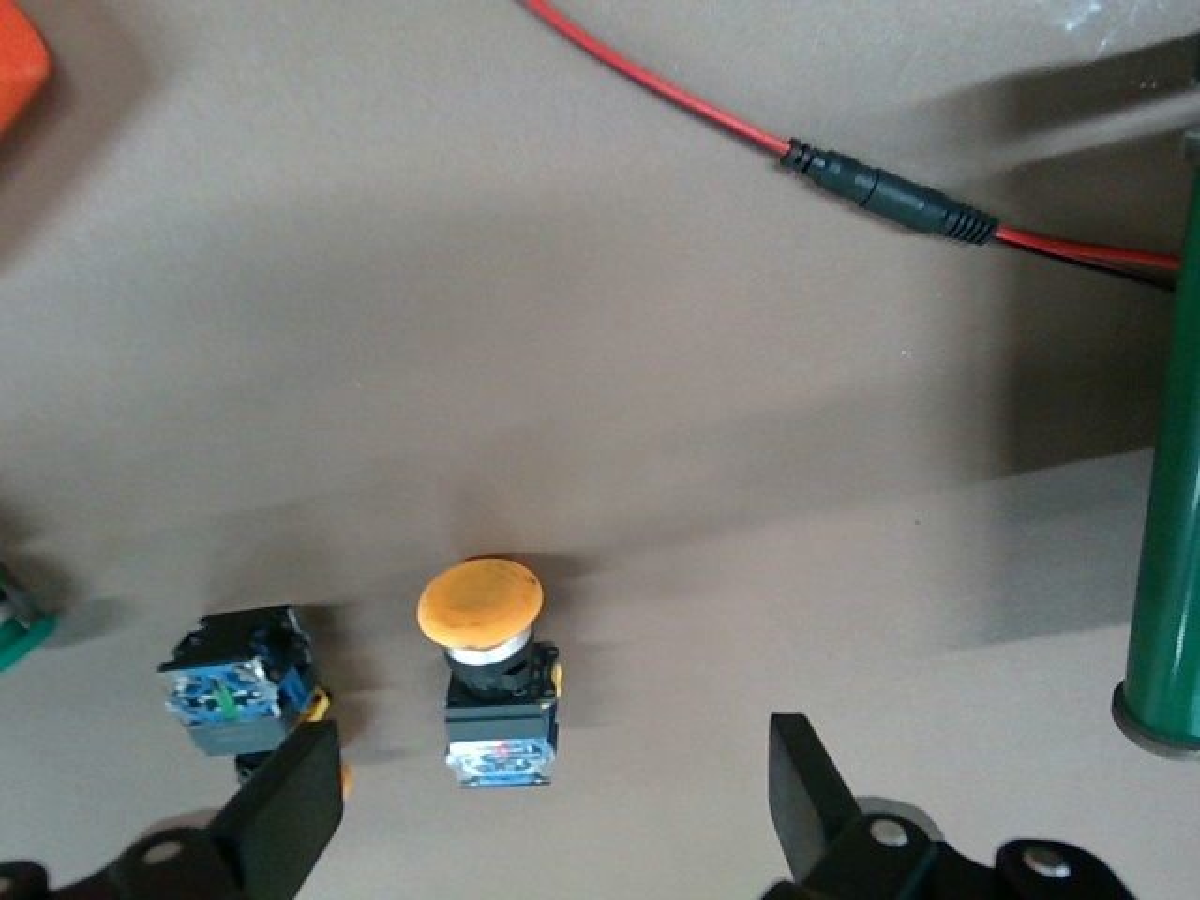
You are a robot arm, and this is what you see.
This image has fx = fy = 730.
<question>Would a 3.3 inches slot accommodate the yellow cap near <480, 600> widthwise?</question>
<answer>yes</answer>
